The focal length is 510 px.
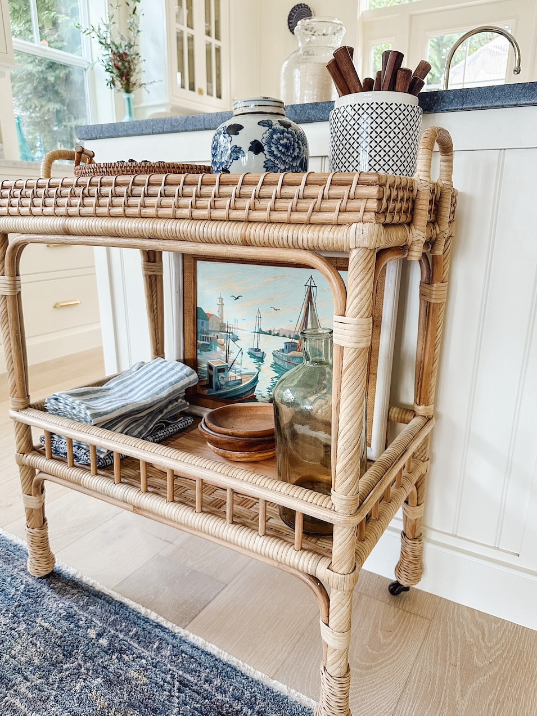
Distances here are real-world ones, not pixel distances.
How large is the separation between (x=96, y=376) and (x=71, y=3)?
2.17 m

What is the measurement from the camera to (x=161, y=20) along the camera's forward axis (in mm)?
2816

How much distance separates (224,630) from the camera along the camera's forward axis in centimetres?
94

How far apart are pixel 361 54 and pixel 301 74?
2662 millimetres

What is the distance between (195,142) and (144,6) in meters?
2.35

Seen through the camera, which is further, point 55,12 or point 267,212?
point 55,12

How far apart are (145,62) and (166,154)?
2.18 meters

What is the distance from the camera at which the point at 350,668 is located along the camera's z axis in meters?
0.79

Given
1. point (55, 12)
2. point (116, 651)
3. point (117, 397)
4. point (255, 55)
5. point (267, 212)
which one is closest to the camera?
point (267, 212)

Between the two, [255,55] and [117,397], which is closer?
[117,397]

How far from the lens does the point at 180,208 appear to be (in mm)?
669

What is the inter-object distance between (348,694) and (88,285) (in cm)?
261

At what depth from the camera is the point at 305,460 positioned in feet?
2.77

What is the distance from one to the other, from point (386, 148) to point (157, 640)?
894mm

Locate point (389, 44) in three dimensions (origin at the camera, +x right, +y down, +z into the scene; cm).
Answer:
(75, -194, 318)

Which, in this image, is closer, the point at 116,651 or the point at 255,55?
the point at 116,651

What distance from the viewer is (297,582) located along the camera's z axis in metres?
1.07

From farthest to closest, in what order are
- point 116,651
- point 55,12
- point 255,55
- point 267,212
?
point 255,55 → point 55,12 → point 116,651 → point 267,212

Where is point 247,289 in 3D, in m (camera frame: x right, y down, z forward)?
(-0.05, -0.15, 1.10)

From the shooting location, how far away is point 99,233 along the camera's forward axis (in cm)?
77

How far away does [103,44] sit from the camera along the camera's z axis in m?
2.59

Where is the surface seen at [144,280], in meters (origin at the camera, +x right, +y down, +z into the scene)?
(-0.29, -0.18, 1.20)

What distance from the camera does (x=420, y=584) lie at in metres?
1.07
